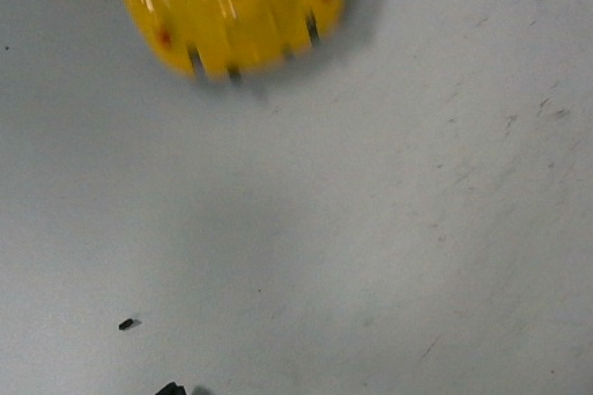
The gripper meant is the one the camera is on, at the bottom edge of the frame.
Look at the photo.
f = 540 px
Prompt: Give the horizontal offset in the image from the fingertips to the toy at (223,8). I need it in cm.
Response: 3.0 left

Prompt: How much approach distance remains between the fingertips and the toy at (223,8)? I need it in cm.
Response: 3.8

